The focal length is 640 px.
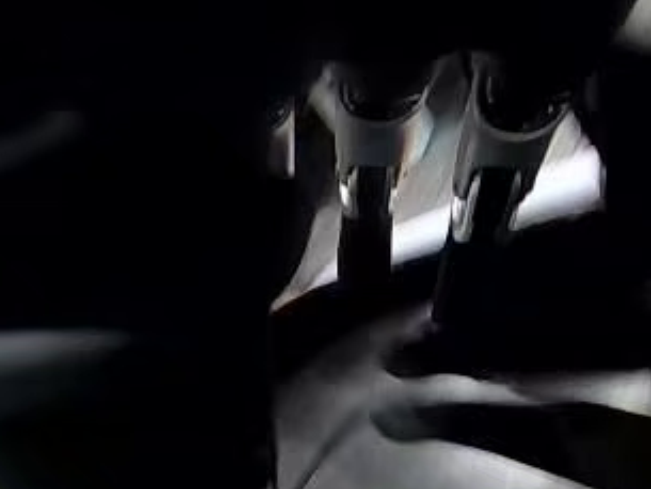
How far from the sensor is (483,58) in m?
0.107

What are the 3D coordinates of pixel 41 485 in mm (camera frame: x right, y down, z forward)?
(-29, 24, 61)

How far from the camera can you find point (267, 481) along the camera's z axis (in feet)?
0.246

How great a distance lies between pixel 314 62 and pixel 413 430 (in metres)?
0.139

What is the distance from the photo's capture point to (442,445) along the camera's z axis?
0.568 ft

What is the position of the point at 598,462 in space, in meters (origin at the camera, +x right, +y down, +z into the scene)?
(0.061, 0.048, 0.138)

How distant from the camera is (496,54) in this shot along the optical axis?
85 mm

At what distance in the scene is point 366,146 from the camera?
0.151m

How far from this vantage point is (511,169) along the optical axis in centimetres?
13.6

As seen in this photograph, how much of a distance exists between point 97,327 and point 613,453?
0.405ft

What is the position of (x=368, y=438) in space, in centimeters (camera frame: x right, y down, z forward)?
(1.3, 5.7, 18.5)

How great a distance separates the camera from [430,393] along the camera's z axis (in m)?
0.183

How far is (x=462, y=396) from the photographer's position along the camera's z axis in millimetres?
176

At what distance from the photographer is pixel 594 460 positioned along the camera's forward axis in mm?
139
